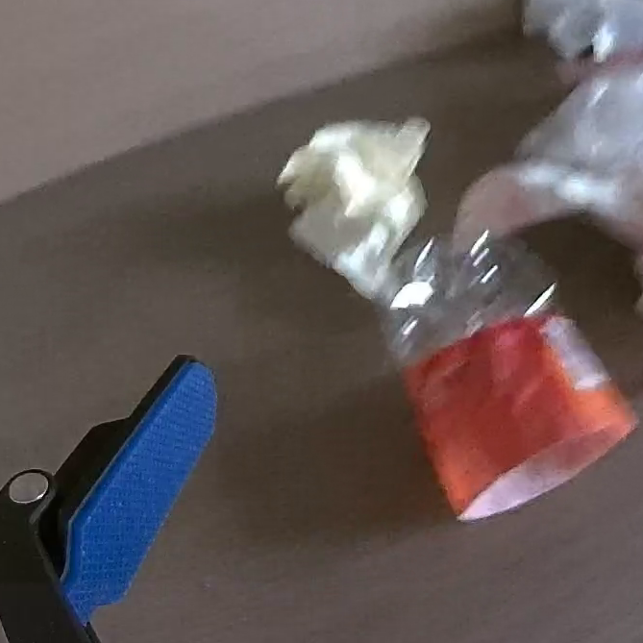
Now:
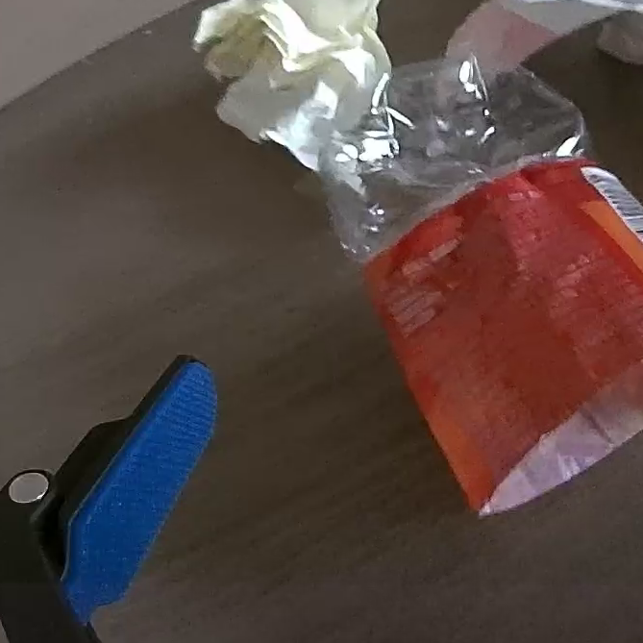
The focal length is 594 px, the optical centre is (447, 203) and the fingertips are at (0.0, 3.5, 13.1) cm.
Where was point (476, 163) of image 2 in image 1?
[480, 305]
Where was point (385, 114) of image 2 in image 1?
[426, 272]
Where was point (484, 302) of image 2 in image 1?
[475, 397]
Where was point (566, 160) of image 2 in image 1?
[534, 317]
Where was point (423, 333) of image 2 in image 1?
[437, 412]
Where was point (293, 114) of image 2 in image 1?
[352, 249]
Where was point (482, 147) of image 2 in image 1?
[485, 294]
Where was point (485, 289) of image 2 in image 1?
[476, 390]
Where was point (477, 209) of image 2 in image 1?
[477, 343]
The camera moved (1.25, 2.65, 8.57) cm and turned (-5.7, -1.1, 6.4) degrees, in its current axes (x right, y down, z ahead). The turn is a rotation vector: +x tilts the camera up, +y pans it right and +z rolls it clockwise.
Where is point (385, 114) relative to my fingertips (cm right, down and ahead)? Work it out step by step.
Match in image 1: (426, 272)
Lens distortion: small
With the camera's turn undone = (426, 272) rotated by (5.7, 1.1, -6.4) degrees = (442, 214)
Disparity in y = 214 - 114 = 100 px
Pixels from centre = 214 - 203 = 11 px
Depth = (focal length * move down - pixels from centre * move ahead) / disparity = (594 * 2.65 - 11 * 8.57) / 100 = (1574.1 - 94.27) / 100 = 1479.83 / 100 = 14.8 cm
Right of the camera = (x - centre x) * depth / focal length = (385 - 447) * 14.8 / 594 = -1.5 cm
Down from the camera = (y - centre y) * depth / focal length = (114 - 203) * 14.8 / 594 = -2.2 cm
Offset = (right, down, depth) - fingertips = (-1.5, -2.2, 14.8) - (0.0, 3.5, 13.1) = (-1.5, -5.7, 1.7) cm
Is that point where the fingertips would close? no
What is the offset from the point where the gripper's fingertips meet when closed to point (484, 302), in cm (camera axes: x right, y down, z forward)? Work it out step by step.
Match in image 1: (475, 397)
Lens distortion: too large to triangulate
Depth: about 11.5 cm
Right of the camera = (x - centre x) * depth / focal length = (484 - 447) * 11.5 / 594 = 0.7 cm
Down from the camera = (y - centre y) * depth / focal length = (302 - 203) * 11.5 / 594 = 1.9 cm
Offset = (right, down, depth) - fingertips = (0.7, 1.9, 11.5) - (0.0, 3.5, 13.1) = (0.7, -1.6, -1.6) cm
Is that point where the fingertips would close? no
